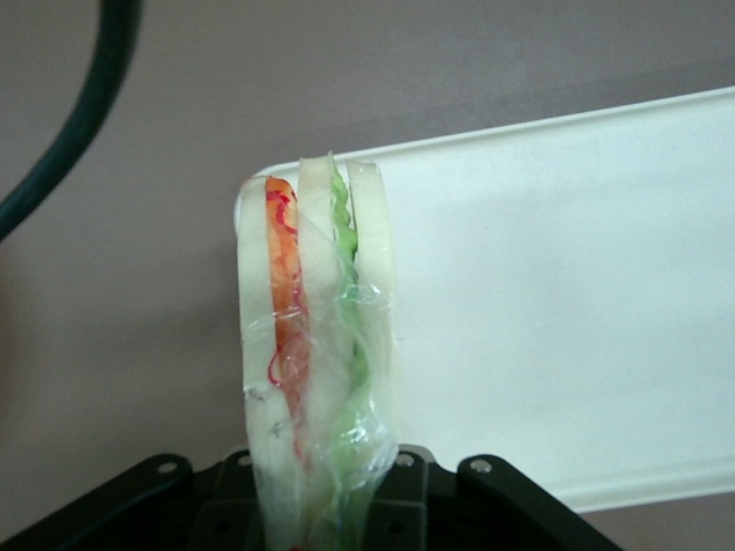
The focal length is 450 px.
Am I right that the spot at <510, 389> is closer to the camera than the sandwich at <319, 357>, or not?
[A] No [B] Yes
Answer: A
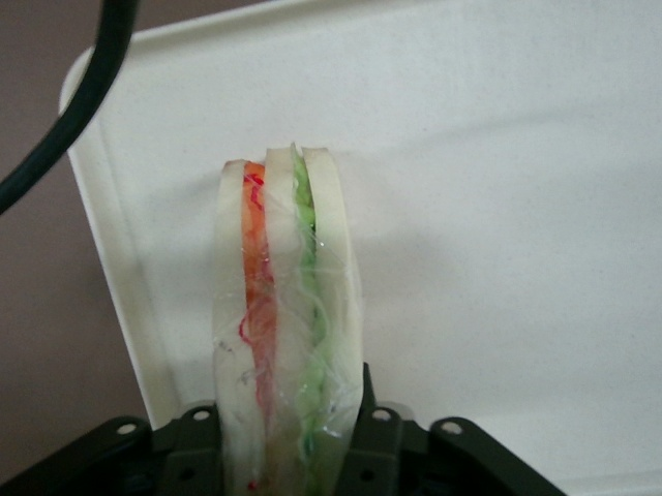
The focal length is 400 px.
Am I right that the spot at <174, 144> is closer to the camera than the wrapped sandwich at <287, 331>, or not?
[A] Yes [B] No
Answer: B
